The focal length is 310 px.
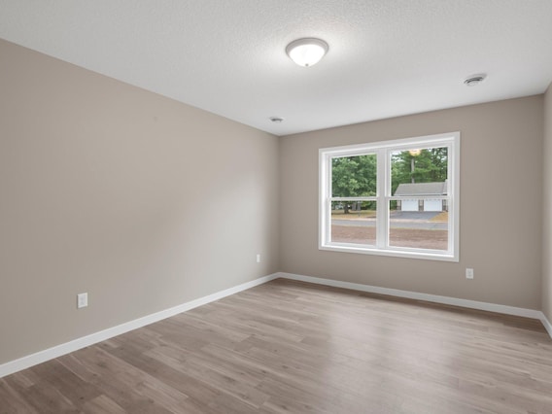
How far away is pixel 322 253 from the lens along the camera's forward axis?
197 inches

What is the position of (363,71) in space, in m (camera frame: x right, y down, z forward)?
(0.81, -1.24, 2.83)

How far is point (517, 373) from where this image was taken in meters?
2.35

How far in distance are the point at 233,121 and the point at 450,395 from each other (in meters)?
3.89

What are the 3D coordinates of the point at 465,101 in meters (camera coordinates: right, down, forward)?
(2.24, -1.25, 3.66)

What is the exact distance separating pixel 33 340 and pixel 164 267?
4.26 ft

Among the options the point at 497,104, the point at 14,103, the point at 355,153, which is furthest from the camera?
the point at 355,153

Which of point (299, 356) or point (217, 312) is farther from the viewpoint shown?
point (217, 312)

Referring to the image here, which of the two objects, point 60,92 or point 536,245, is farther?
point 536,245

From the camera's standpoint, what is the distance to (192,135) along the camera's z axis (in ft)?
12.6

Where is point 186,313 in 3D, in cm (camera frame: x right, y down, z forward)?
(-106, 126, 362)

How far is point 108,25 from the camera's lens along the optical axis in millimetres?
2116

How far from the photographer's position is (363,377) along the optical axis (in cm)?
228

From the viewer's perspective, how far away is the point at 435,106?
3.84 m

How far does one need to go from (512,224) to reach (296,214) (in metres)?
2.91

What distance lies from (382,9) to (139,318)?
3.46 m

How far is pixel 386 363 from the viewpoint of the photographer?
248 cm

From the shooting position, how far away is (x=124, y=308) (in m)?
3.09

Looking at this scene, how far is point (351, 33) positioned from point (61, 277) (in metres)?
3.03

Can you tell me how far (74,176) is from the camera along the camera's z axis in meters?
2.69

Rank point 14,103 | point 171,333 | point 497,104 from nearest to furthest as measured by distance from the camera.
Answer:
point 14,103, point 171,333, point 497,104

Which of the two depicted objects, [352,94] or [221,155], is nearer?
[352,94]

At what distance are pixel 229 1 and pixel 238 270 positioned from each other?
3.49 m
